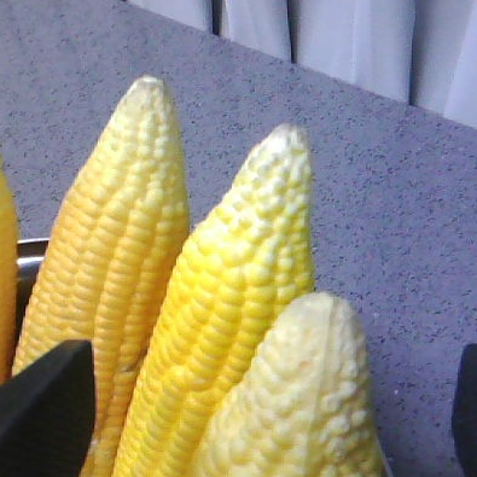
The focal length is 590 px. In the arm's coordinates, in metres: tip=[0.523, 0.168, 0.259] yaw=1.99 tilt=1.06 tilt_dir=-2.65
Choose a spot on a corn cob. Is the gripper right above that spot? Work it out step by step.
Corn cob: at (245, 262)
Going straight down, the gripper lands at: (281, 385)
Error right in the picture: about -0.010 m
Error up in the picture: about 0.034 m
Picture right, in the arm's axes = (cos(yaw), sin(yaw)) = (cos(1.99), sin(1.99)) = (-0.407, 0.913)
Picture up, in the arm's axes = (-sin(yaw), cos(yaw)) = (-0.913, -0.407)
Move = error right * picture right + error up * picture up = -0.010 * (-0.407, 0.913) + 0.034 * (-0.913, -0.407) = (-0.027, -0.023) m
Goal = tip + move = (0.523, 0.168) + (-0.027, -0.023) = (0.496, 0.145) m
Distance to move = sqrt((-0.027)^2 + (-0.023)^2) = 0.035 m
Lined up (within 0.02 m)? 0.035 >= 0.02, so no
